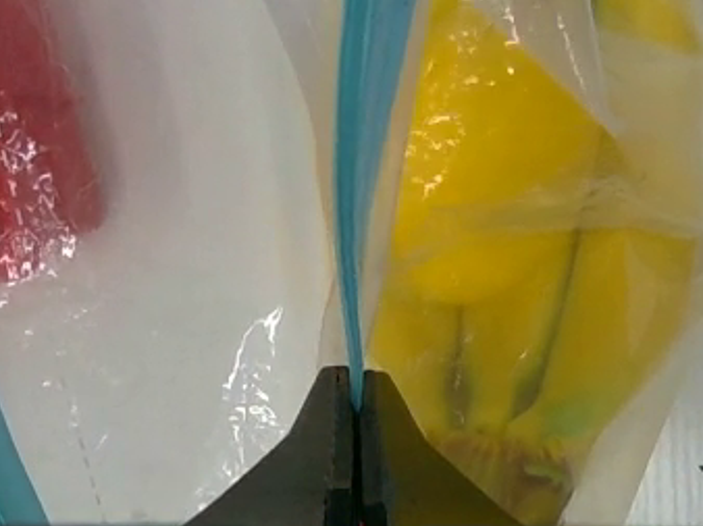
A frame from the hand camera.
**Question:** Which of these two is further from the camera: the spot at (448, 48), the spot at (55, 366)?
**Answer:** the spot at (55, 366)

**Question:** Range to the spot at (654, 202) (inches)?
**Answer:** 11.4 in

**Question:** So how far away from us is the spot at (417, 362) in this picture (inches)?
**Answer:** 11.1 in

